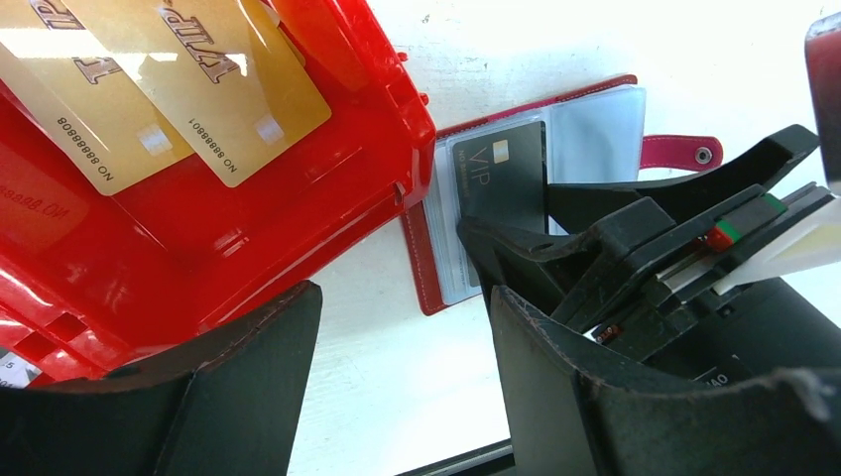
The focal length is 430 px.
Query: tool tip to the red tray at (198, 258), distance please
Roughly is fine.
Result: 10 centimetres
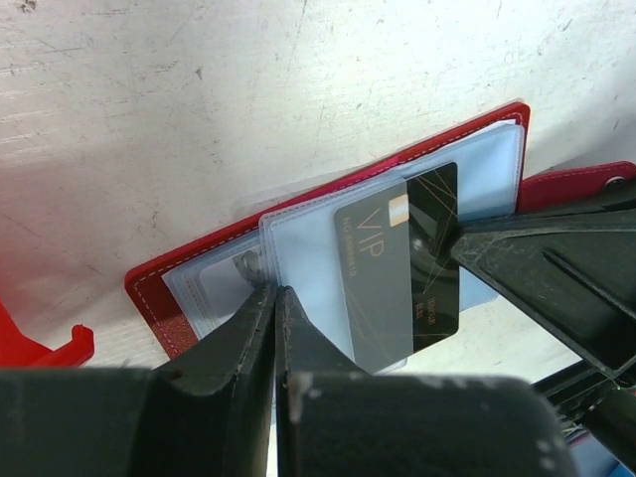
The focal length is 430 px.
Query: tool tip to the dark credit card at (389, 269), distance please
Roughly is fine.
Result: 5 centimetres
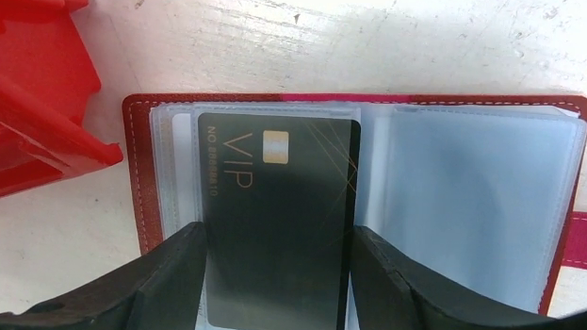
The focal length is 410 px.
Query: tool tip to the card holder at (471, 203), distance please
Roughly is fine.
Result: 7 centimetres
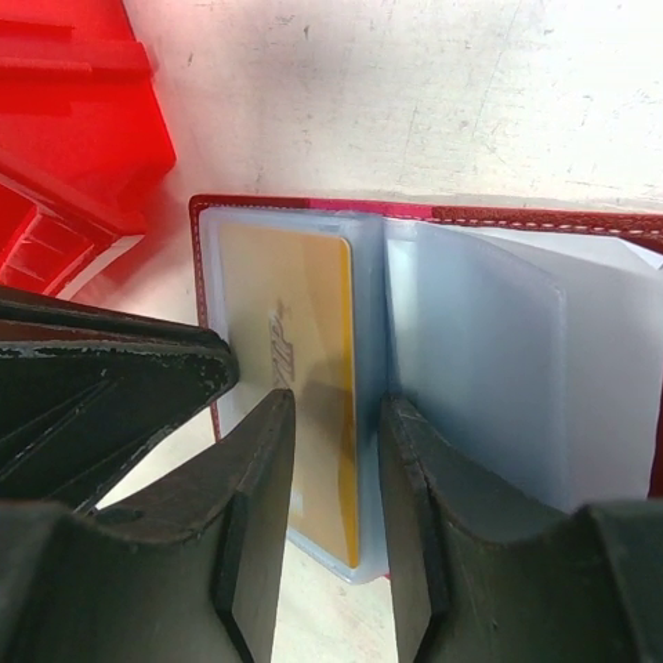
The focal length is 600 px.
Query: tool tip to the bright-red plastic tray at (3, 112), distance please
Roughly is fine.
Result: 12 centimetres
